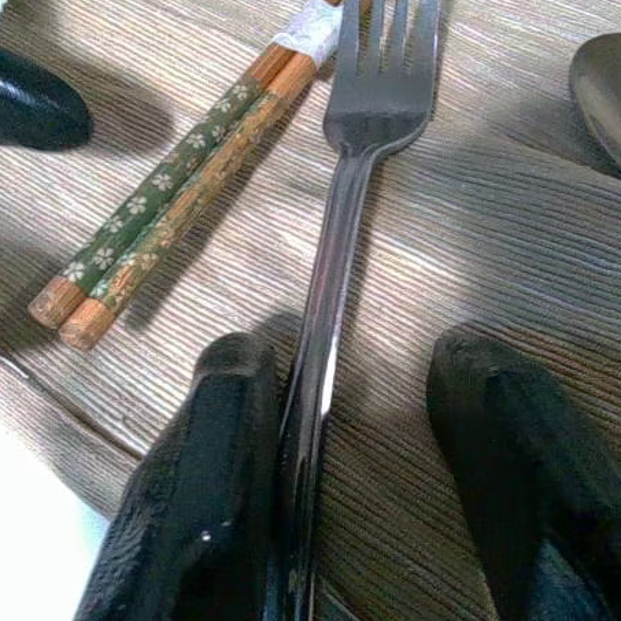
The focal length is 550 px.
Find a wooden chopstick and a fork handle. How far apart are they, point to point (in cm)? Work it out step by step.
Wooden chopstick: pixel (84, 272), depth ≈ 10.8 cm
Fork handle: pixel (303, 425), depth ≈ 9.7 cm
Difference across the image ≈ 5.2 cm
Depth difference = 10.8 - 9.7 = 1.1 cm
Straight-line distance = √(difference across the image² + depth difference²) = √(5.2² + 1.1²) = 5.3 cm
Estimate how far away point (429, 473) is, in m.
0.093
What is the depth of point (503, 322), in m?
0.102
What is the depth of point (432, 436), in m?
0.096
